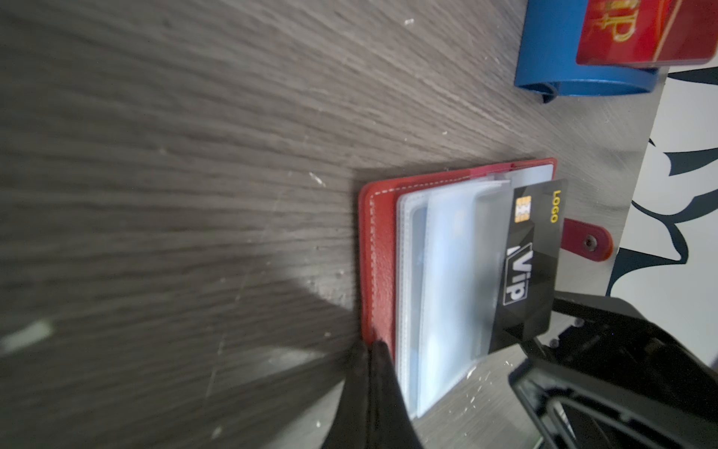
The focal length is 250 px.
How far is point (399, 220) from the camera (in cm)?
8.5
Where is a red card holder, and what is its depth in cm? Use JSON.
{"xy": [380, 194], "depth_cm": 8.1}
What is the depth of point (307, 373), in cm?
8.3
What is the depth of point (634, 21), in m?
0.109
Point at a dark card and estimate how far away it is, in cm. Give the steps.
Position in the image: (524, 301)
Edge pixels: (518, 342), (543, 182)
Size in pixels = √((543 - 518)² + (342 - 182)²) = 162 px
Actual size ≈ 7.7 cm
Distance from the camera = focal length × actual size / size in pixels = 250 × 7.7 / 162 = 11.9 cm
